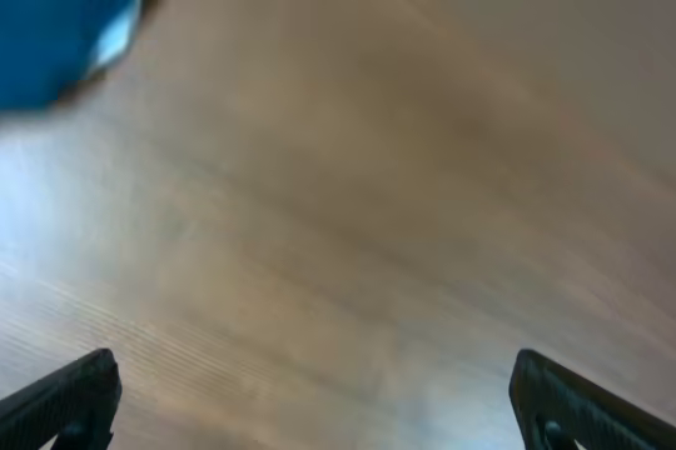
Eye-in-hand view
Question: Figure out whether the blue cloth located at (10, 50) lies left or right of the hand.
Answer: left

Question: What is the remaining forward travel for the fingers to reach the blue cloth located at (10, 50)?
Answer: about 159 mm

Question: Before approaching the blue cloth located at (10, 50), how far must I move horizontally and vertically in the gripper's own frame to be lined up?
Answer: left: 162 mm, then up: 62 mm

